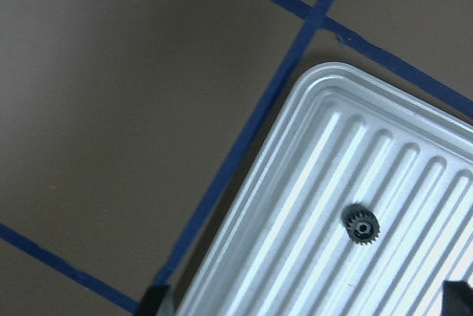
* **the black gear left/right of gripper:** right
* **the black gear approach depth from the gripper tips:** 13.3 cm
